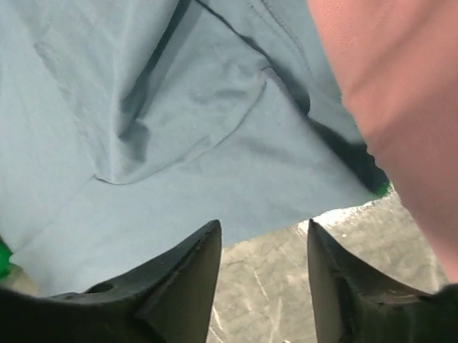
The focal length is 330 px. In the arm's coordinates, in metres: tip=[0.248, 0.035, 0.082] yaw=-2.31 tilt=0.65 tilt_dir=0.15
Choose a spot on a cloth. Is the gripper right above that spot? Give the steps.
Cloth: pixel (395, 51)
Where the gripper would land: (327, 169)
Error right in the picture ~ 0.040 m
Error up in the picture ~ 0.075 m
Picture right, in the arm's axes = (cos(yaw), sin(yaw)) = (cos(-2.31), sin(-2.31)) = (-0.674, -0.739)
Picture up, in the arm's axes = (-sin(yaw), cos(yaw)) = (0.739, -0.674)
Move = error right * picture right + error up * picture up = 0.040 * (-0.674, -0.739) + 0.075 * (0.739, -0.674) = (0.028, -0.080) m
Goal = tip + move = (0.248, 0.035) + (0.028, -0.080) = (0.276, -0.045) m
Distance to move = sqrt(0.028**2 + (-0.080)**2) = 0.085 m
Lined up (within 0.02 m)? 0.085 >= 0.02, so no
